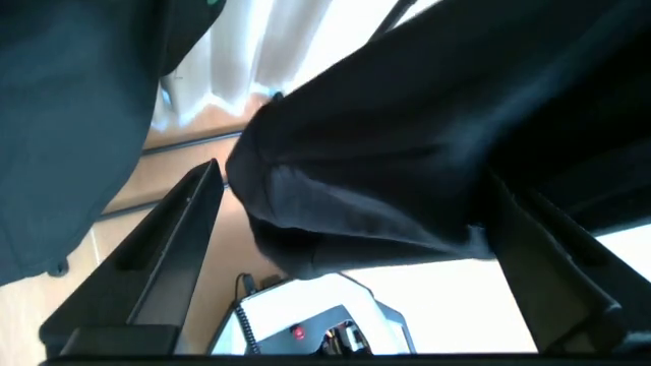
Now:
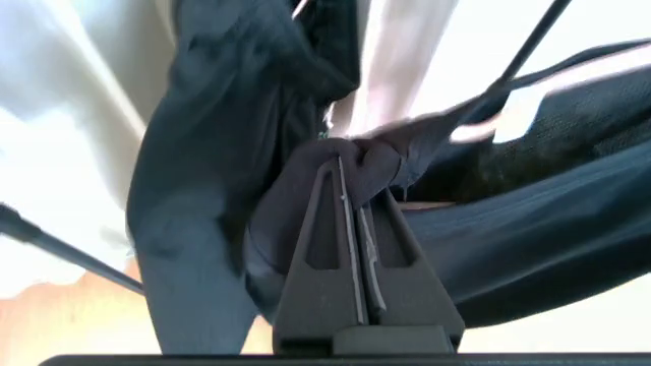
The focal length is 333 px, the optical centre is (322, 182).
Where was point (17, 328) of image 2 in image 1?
out of view
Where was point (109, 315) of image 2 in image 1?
out of view
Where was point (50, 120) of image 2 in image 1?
out of view
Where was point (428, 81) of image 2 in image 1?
out of view
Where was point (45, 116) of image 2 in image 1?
out of view
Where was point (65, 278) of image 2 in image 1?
out of view
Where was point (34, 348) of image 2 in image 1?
out of view
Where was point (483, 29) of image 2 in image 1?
out of view
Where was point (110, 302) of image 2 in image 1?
out of view
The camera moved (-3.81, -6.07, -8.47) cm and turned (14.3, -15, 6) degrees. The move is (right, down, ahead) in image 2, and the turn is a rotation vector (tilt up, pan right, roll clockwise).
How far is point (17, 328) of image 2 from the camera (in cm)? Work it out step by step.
Same point in image 1: out of view, so can't triangulate
Depth by eye ~ 103.2 cm
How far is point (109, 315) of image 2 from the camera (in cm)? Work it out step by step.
Same point in image 1: out of view, so can't triangulate
Depth by eye ~ 107.1 cm
